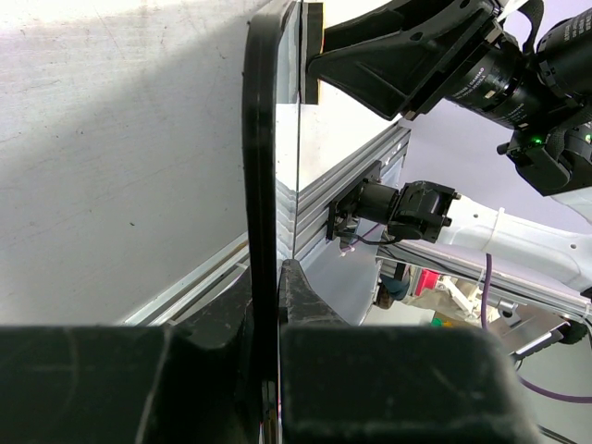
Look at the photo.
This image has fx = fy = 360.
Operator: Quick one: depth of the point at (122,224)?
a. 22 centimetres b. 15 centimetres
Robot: a. 22 centimetres
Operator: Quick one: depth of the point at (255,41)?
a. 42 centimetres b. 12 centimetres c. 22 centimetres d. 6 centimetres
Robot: d. 6 centimetres
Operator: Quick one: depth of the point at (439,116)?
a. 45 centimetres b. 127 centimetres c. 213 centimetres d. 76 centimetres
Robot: d. 76 centimetres
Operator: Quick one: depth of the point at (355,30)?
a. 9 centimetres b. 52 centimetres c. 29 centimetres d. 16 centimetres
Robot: c. 29 centimetres
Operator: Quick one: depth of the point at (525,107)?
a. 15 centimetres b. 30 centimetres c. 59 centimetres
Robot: b. 30 centimetres
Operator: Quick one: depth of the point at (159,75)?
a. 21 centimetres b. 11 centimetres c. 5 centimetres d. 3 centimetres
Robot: a. 21 centimetres
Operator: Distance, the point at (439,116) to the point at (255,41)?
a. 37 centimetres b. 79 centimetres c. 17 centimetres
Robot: b. 79 centimetres
